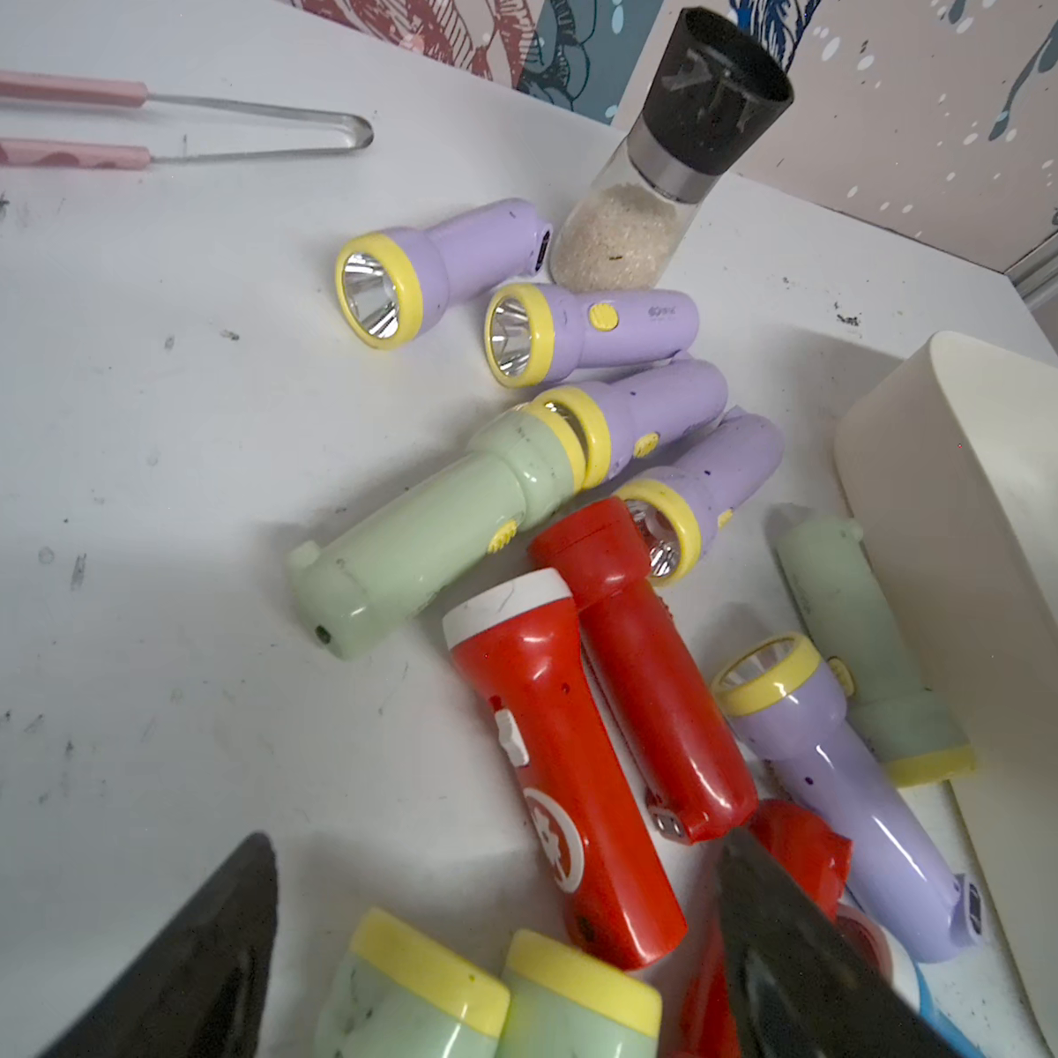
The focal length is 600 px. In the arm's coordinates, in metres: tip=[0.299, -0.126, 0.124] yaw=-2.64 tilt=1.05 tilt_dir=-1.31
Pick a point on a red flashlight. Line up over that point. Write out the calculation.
Red flashlight: pixel (510, 633)
Spot straight below the gripper: (352, 873)
Offset right in the picture ~ 0.036 m
Offset up in the picture ~ 0.064 m
Picture right, in the arm's axes = (cos(yaw), sin(yaw)) = (cos(-2.64), sin(-2.64)) = (-0.877, -0.481)
Picture up, in the arm's axes = (-sin(yaw), cos(yaw)) = (0.481, -0.877)
Move = offset right * picture right + offset up * picture up = 0.036 * (-0.877, -0.481) + 0.064 * (0.481, -0.877) = (-0.001, -0.073) m
Target = tip + move = (0.299, -0.126) + (-0.001, -0.073) = (0.298, -0.199) m
Length of the move = sqrt((-0.001)**2 + (-0.073)**2) = 0.073 m
Lined up before moving (within 0.02 m)? 0.073 >= 0.02, so no
